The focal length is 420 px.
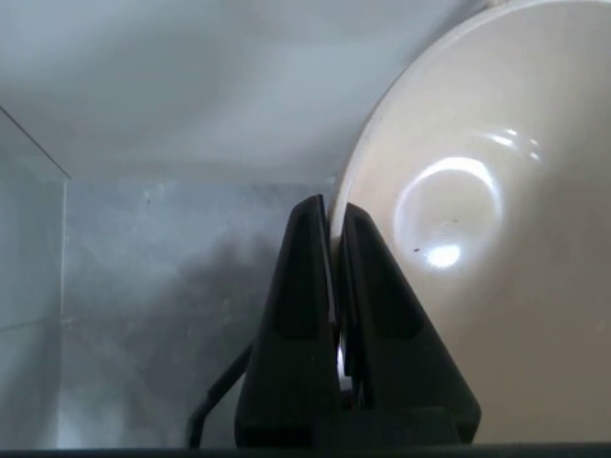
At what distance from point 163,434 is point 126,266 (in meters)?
0.308

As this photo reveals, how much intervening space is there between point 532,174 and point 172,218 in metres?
0.654

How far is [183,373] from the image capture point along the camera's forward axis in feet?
2.416

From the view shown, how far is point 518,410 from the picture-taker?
15.2 centimetres

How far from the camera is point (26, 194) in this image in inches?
20.20

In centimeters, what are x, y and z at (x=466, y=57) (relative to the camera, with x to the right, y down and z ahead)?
(5.1, -5.4, 13.2)

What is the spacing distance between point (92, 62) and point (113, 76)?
2.3 centimetres

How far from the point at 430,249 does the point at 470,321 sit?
35mm

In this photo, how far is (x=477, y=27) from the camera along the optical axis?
0.373 feet

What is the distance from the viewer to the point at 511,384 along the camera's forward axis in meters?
0.160

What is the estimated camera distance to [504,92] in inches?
5.92

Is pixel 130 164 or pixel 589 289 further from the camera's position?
pixel 130 164

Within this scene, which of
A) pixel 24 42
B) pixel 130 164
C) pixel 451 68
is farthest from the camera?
pixel 130 164

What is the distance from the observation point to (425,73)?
12.4 centimetres

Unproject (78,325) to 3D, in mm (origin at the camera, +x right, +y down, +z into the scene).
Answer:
(-383, 162, 687)

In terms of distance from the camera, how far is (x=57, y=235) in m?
0.653

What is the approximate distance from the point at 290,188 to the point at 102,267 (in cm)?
36.4

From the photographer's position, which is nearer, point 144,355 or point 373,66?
point 373,66

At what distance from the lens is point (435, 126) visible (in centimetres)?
15.6

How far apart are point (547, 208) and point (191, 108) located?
311mm

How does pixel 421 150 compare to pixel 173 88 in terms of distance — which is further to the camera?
pixel 173 88

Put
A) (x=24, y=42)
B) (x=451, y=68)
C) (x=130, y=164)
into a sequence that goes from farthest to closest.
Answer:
(x=130, y=164)
(x=24, y=42)
(x=451, y=68)

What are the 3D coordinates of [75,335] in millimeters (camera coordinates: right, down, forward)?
(-386, 179, 685)
